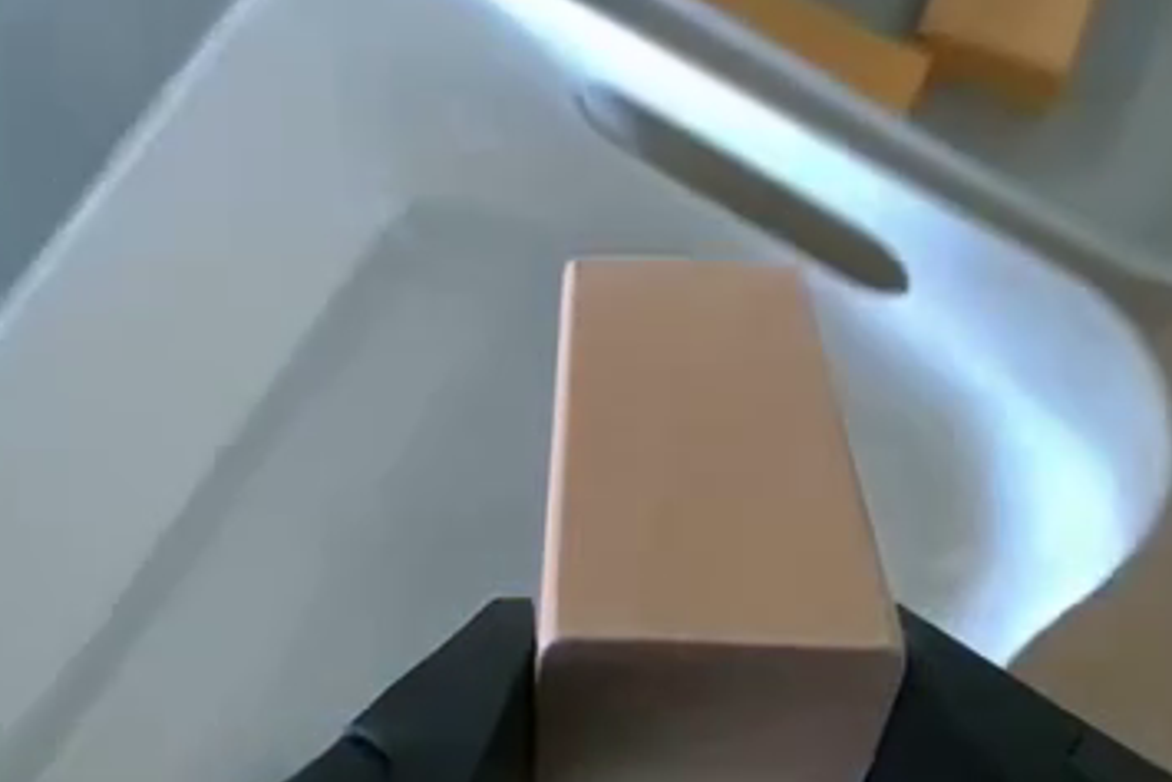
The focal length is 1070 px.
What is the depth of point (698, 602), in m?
0.090
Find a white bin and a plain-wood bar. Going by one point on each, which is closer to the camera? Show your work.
White bin: pixel (189, 430), depth ≈ 19.9 cm
Plain-wood bar: pixel (691, 493), depth ≈ 10.1 cm
Depths: 10.1 < 19.9
Answer: plain-wood bar
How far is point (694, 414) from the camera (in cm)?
11.2
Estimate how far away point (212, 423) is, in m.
0.205
